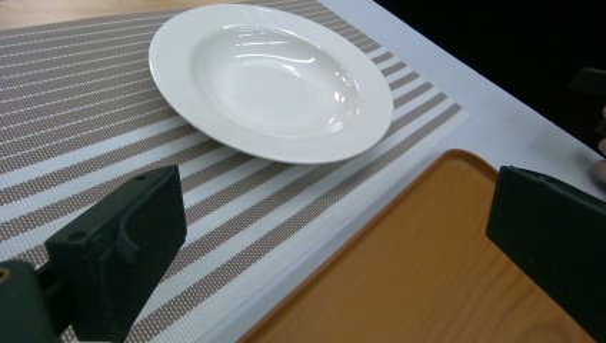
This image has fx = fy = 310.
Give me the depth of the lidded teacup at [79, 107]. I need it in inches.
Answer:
This image doesn't seem to have a lidded teacup in it.
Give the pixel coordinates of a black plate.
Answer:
I don't see any black plate in this image.
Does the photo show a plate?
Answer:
yes
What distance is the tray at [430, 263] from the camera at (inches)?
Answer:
9.0 inches
